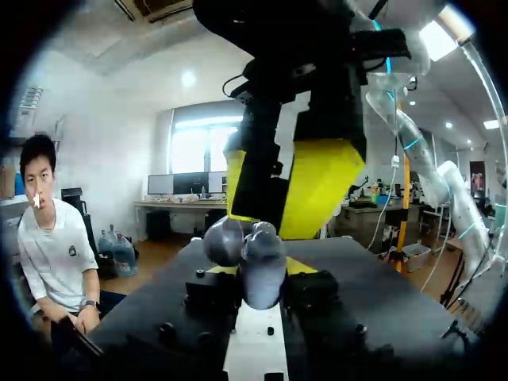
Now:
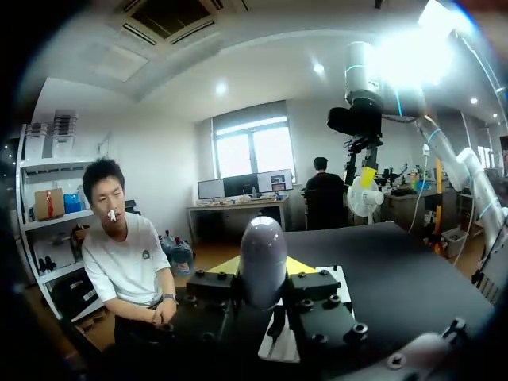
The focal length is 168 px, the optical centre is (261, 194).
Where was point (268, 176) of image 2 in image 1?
[219, 176]
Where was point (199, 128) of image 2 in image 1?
[159, 119]
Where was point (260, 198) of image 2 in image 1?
[209, 198]
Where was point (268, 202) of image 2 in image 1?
[216, 204]
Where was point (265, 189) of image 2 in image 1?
[215, 189]
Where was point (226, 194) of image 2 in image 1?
[174, 192]
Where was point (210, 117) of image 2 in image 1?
[172, 107]
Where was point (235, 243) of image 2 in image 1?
[180, 244]
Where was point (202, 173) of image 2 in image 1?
[154, 166]
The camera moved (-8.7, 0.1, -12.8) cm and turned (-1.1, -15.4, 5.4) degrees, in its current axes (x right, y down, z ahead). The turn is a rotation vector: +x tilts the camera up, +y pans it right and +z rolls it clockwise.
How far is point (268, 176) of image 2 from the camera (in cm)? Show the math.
Match in image 1: (219, 176)
Lens distortion: small
Corrected for the turn = (219, 176) rotated by (1.1, 15.4, -5.4) degrees = (263, 175)
Disparity in x = 263 - 268 = -5 px, too small to triangulate
Depth ~ 268.5 cm
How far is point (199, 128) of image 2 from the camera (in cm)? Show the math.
Match in image 1: (159, 119)
Lens distortion: too large to triangulate
Depth ~ 331.4 cm
